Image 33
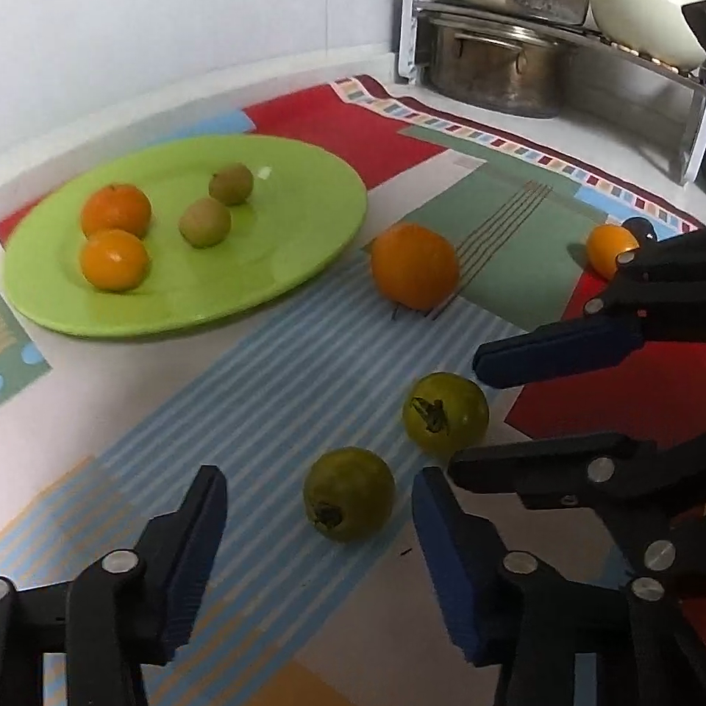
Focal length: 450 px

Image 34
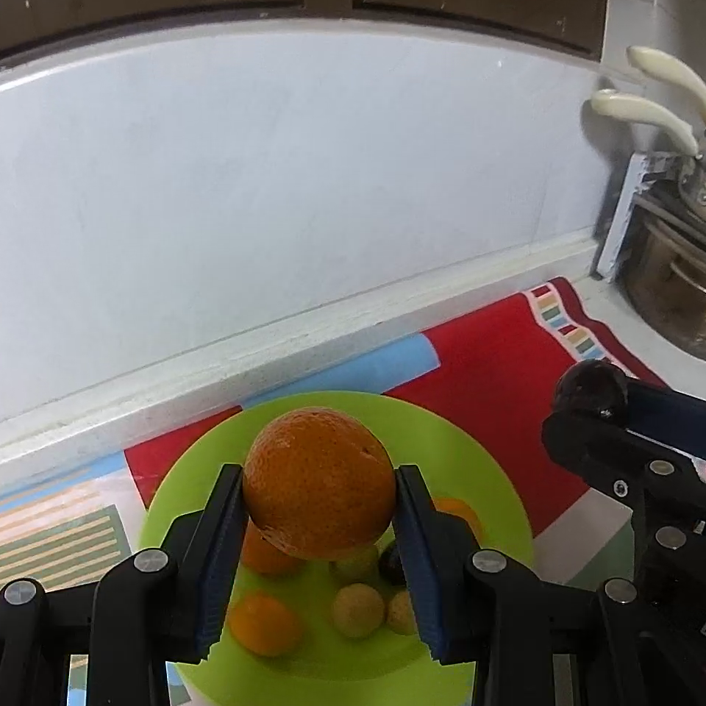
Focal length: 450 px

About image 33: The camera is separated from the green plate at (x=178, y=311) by 18.0 centimeters.
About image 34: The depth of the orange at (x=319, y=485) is 9.5 centimeters.
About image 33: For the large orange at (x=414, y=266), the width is 4.1 centimeters.
